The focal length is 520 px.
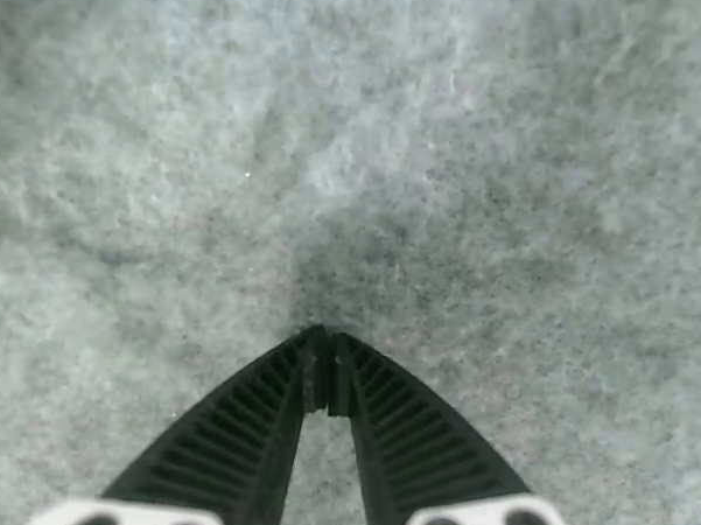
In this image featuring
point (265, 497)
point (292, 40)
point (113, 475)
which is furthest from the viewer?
point (113, 475)

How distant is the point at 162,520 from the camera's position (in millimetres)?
71

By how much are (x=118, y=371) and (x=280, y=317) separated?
0.125ft

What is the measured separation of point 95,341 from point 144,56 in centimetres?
6.1

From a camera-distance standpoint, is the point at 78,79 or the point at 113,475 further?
the point at 113,475

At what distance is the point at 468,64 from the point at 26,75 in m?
0.087

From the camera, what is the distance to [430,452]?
3.44 inches

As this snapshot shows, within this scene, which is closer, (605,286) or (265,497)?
(265,497)

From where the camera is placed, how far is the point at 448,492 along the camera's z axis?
0.262 feet

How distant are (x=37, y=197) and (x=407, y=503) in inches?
3.67

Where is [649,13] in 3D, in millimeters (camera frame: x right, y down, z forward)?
(60, -50, 104)

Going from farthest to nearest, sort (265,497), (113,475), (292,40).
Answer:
(113,475)
(292,40)
(265,497)

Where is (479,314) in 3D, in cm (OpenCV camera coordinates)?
(3.0, 1.2, 11.9)

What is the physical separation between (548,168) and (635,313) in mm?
41

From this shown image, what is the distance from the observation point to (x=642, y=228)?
115 mm

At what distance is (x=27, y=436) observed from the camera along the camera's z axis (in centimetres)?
12.4

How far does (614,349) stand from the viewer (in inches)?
4.82

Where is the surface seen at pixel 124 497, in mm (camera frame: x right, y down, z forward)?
(-32, 33, 76)

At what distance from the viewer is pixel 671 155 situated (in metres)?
0.112

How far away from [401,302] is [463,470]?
4.2 centimetres

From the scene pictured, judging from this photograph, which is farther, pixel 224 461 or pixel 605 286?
pixel 605 286

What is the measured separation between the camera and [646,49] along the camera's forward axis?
0.106 m

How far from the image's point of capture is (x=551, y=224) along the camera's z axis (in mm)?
115
